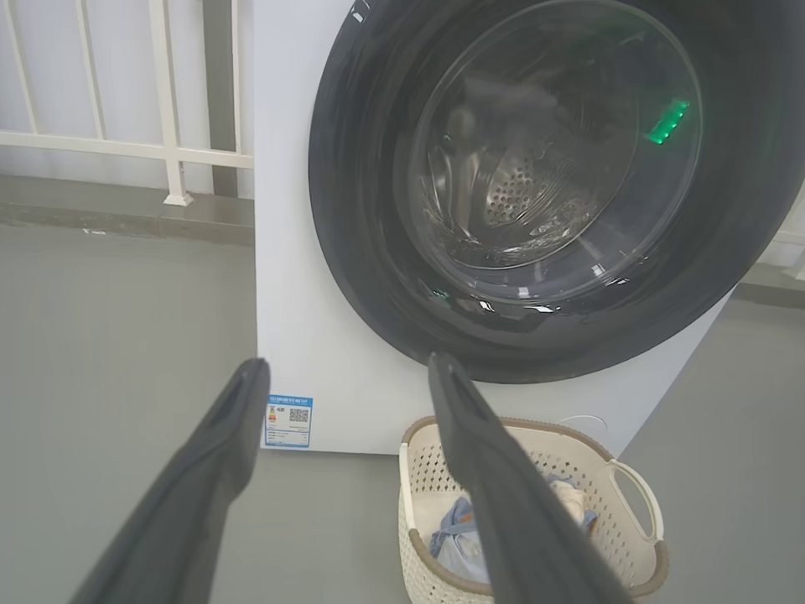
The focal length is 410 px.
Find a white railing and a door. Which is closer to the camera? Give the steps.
White railing: at (33, 137), depth ≈ 108.7 cm
Door: at (361, 192), depth ≈ 39.1 cm
Depths: 39.1 < 108.7
Answer: door
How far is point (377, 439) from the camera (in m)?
0.607
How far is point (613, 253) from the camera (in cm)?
47.5
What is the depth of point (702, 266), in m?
0.432
